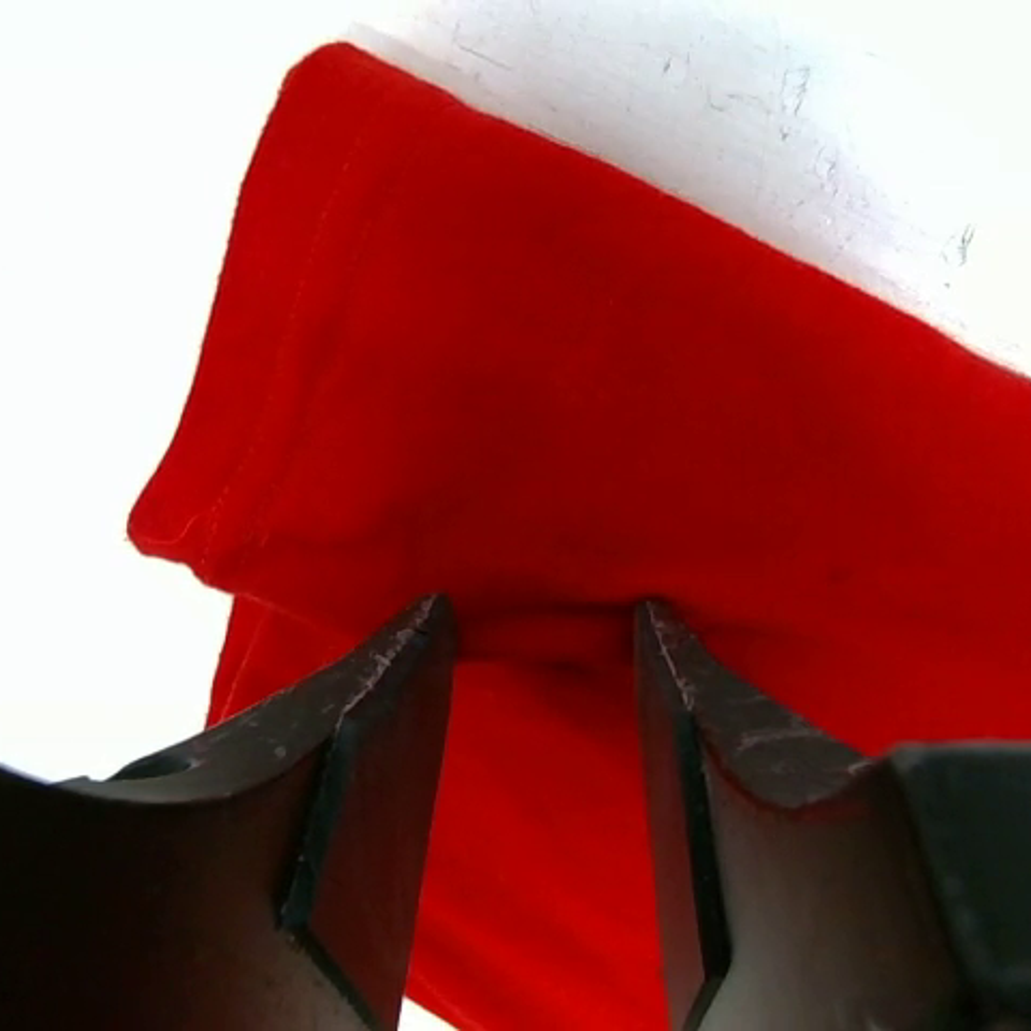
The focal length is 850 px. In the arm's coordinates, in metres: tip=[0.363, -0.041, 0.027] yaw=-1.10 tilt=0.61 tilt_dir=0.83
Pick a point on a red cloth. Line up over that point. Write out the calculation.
Red cloth: at (503, 381)
Spot straight below the gripper: (539, 618)
Gap right in the image ≈ -0.005 m
Gap up in the image ≈ 0.042 m
Image right, in the arm's axes = (cos(yaw), sin(yaw)) = (cos(-1.10), sin(-1.10)) = (0.454, -0.891)
Image up, in the arm's axes = (-sin(yaw), cos(yaw)) = (0.891, 0.454)
Move = gap right * image right + gap up * image up = -0.005 * (0.454, -0.891) + 0.042 * (0.891, 0.454) = (0.035, 0.024) m
Goal = tip + move = (0.363, -0.041) + (0.035, 0.024) = (0.398, -0.017) m
Length of the move = sqrt(0.035^2 + 0.024^2) = 0.042 m
Lined up to begin with (within 0.02 m)? 0.042 >= 0.02, so no
